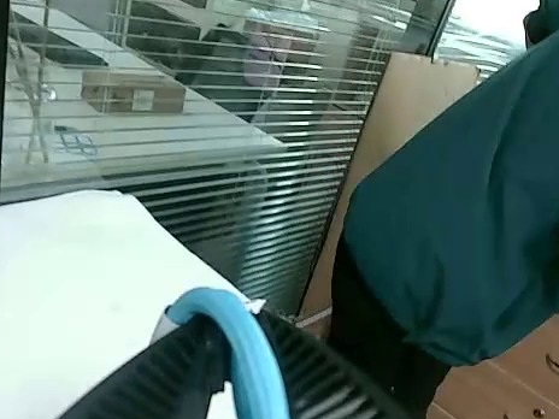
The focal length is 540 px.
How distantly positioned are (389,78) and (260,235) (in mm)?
436

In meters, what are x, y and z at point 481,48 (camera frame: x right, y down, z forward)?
(0.540, -0.429, 1.495)

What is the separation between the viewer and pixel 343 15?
103.3 centimetres

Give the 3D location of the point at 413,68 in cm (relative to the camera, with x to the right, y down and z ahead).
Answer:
(30.0, -31.5, 124.1)

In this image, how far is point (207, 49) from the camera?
33.59 inches

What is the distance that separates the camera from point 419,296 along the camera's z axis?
73.7 cm

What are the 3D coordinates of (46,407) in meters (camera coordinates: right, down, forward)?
(-0.194, 0.165, 0.441)

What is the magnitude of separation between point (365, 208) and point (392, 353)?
0.222 m

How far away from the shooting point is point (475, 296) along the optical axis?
0.695m

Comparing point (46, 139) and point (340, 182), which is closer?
point (46, 139)

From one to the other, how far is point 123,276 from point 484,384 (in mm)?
996

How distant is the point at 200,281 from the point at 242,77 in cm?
41.5

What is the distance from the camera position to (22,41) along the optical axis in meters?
0.647

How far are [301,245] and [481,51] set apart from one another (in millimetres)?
733

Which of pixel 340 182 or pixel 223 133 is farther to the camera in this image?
pixel 340 182

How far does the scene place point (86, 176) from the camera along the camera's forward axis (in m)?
0.797

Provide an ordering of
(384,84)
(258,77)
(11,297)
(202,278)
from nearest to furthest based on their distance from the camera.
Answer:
(11,297)
(202,278)
(258,77)
(384,84)

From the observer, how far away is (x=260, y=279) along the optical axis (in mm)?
1273

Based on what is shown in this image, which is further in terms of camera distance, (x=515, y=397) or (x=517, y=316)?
(x=515, y=397)

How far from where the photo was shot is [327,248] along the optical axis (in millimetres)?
1345

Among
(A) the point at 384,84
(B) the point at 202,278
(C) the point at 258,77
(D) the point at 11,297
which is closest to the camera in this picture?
(D) the point at 11,297

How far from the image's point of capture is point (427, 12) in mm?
1222

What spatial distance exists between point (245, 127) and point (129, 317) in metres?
0.515
